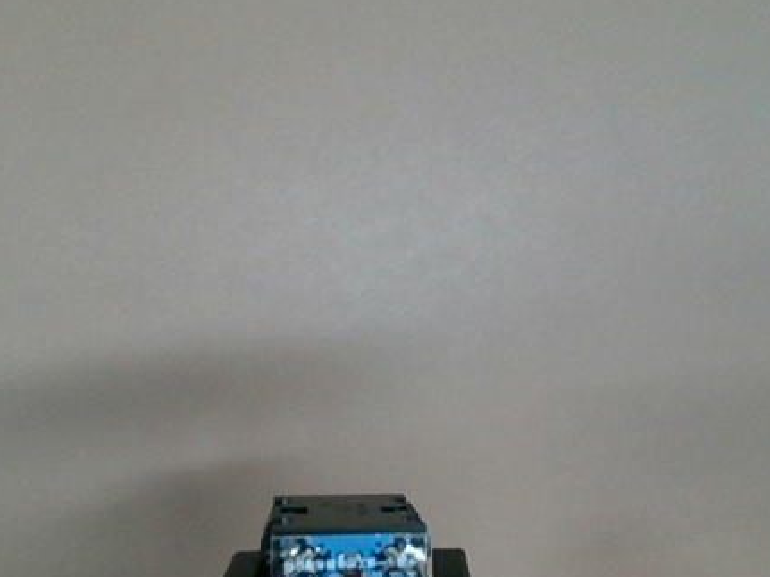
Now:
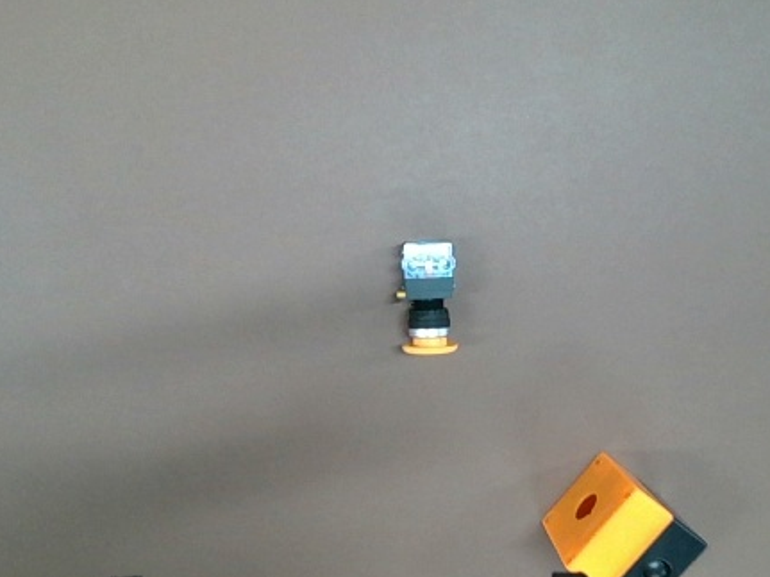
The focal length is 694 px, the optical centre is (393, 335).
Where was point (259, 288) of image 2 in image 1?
[128, 449]
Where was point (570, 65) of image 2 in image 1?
[614, 131]
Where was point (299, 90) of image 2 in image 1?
[207, 141]
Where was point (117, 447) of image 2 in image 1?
out of view
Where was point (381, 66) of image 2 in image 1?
[338, 114]
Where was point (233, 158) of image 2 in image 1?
[94, 240]
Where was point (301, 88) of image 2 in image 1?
[210, 138]
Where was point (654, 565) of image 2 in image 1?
out of view
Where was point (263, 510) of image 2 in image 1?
out of view
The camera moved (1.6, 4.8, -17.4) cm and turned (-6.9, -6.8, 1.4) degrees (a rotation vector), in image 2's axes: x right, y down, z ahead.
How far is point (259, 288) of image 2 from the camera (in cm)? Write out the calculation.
Same point in image 1: (128, 449)
Lens distortion: small
Without the rotation = (128, 449) rotated by (6.9, 6.8, -1.4) degrees = (223, 367)
Shift in y = 367 - 288 = 79 px
Pixels from centre = 367 - 335 = 32 px
Depth = (focal length * move down - pixels from centre * move ahead) / shift = (694 * 4.8 - 32 * (-17.4)) / 79 = (3331.2 - (-556.8)) / 79 = 3888 / 79 = 49.2 cm
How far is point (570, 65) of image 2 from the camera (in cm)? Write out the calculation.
Same point in image 1: (614, 131)
Lens distortion: small
Without the rotation = (614, 131) rotated by (6.9, 6.8, -1.4) degrees = (715, 17)
Shift in x = 715 - 570 = 145 px
Pixels from centre = 715 - 393 = 322 px
Depth = (focal length * move right - pixels from centre * move ahead) / shift = (694 * 1.6 - 322 * (-17.4)) / 145 = (1110.4 - (-5602.8)) / 145 = 6713.2 / 145 = 46.3 cm
